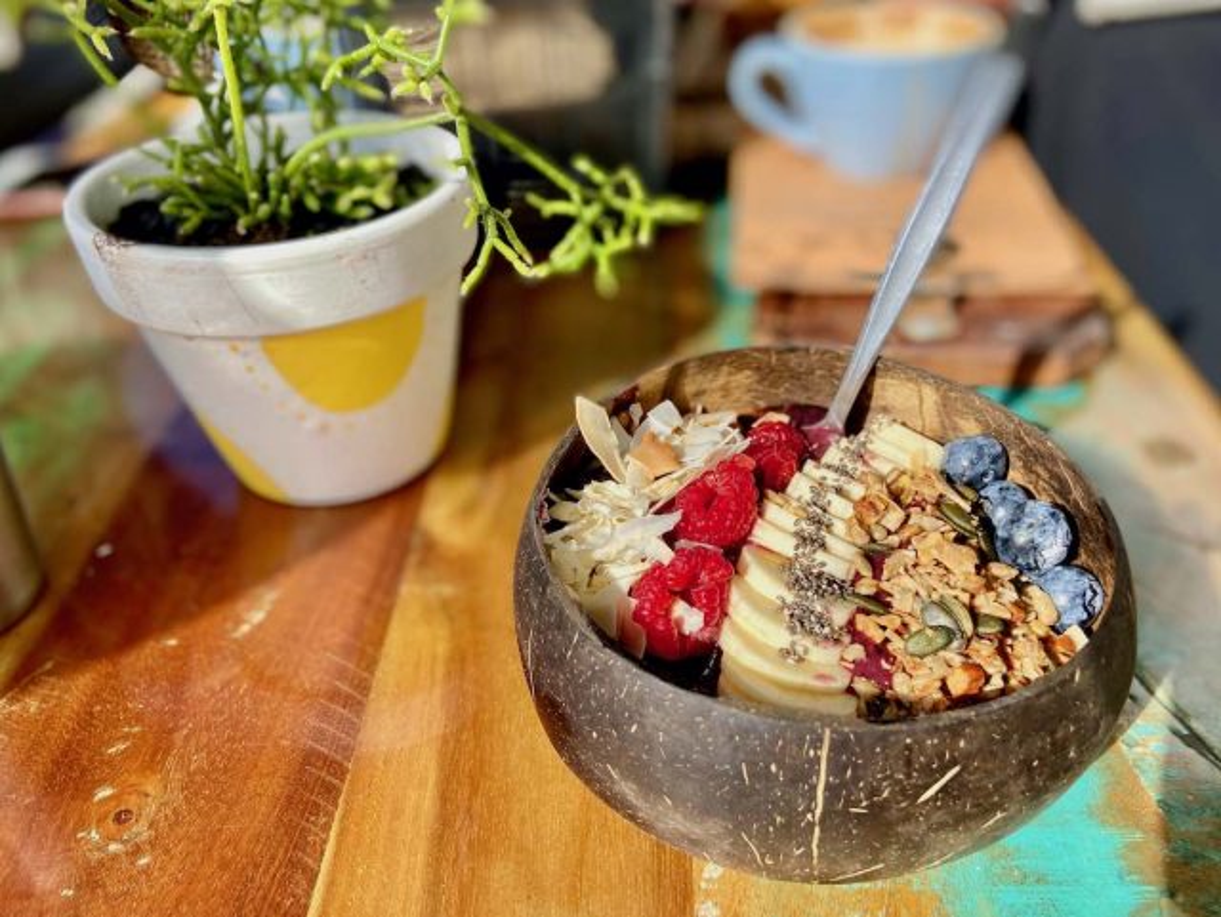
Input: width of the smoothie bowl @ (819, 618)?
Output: 125 mm.
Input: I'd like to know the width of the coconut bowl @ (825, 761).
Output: 133 mm.
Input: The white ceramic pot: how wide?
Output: 113 mm.
